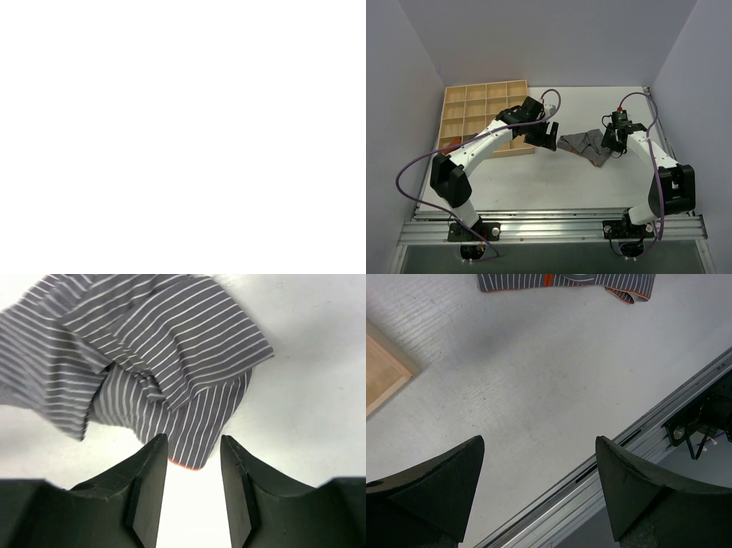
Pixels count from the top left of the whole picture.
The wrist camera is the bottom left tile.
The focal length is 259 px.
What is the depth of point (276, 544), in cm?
6.1
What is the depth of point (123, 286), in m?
0.20
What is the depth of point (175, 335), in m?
0.20
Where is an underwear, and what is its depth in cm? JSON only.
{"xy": [163, 358], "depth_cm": 19.5}
